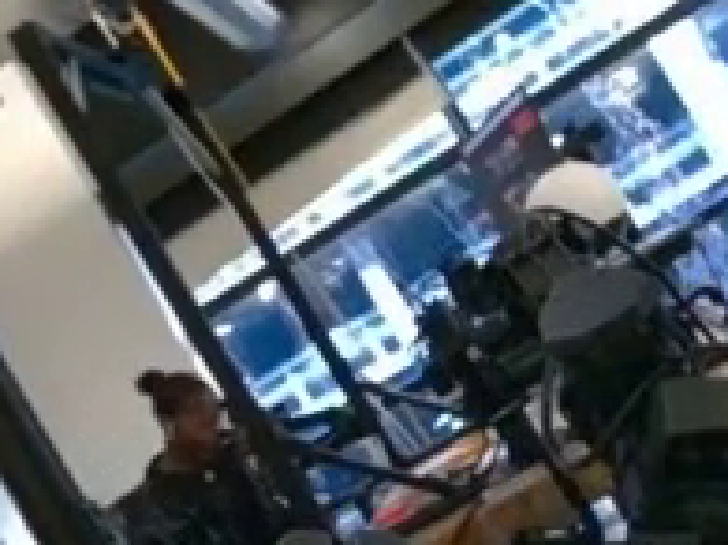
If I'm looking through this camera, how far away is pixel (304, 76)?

It's roughly 489.6 centimetres from the lens.

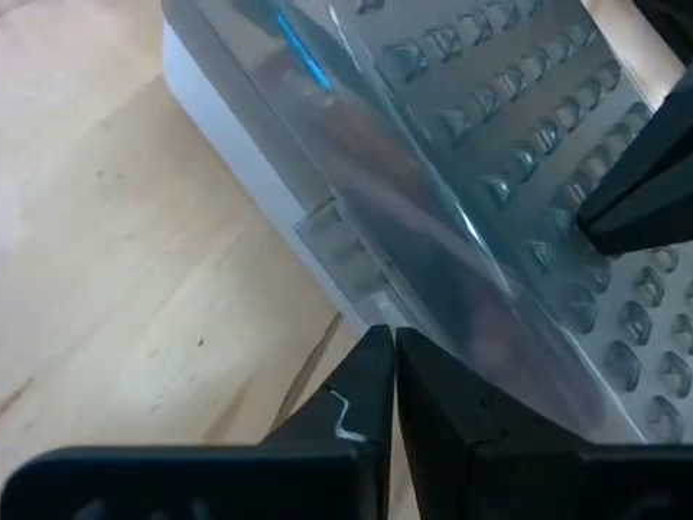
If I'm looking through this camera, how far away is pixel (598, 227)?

It's roughly 12.5 centimetres from the lens.

